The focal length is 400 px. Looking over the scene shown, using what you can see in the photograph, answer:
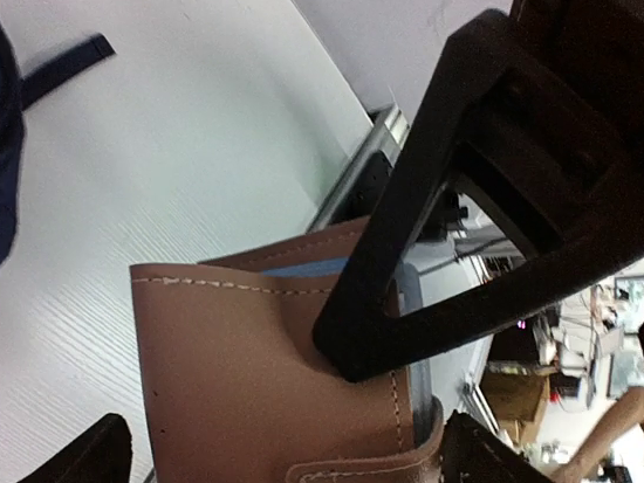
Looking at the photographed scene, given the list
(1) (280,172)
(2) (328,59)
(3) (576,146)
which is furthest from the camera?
(2) (328,59)

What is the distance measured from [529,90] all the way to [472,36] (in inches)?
0.64

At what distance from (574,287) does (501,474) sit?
4.1cm

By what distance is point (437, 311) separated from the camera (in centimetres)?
7.4

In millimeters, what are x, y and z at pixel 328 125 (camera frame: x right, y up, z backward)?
(10, 152, -508)

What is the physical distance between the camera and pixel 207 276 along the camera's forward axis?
78 millimetres

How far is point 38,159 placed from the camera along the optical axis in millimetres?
252

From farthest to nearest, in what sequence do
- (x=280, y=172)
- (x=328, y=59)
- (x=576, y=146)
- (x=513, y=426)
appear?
(x=513, y=426) → (x=328, y=59) → (x=280, y=172) → (x=576, y=146)

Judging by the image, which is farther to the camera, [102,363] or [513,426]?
[513,426]

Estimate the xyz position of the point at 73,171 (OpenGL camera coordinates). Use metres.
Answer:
(-0.200, 0.057, -0.274)

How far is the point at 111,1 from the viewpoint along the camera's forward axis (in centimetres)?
29.4

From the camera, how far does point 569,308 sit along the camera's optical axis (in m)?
2.64

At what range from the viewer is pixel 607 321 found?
2298 millimetres

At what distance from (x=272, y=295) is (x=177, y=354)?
23 millimetres

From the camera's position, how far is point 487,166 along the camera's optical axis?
9.7cm

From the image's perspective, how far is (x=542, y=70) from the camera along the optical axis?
6.6cm

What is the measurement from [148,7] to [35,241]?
9.90 inches

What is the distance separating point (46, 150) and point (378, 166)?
0.42m

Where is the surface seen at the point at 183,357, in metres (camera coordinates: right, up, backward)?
(-0.027, -0.023, -0.074)

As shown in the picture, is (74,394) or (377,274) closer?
(377,274)

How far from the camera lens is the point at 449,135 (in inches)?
2.97

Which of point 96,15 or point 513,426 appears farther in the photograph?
point 513,426

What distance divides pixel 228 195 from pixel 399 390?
33.9 centimetres
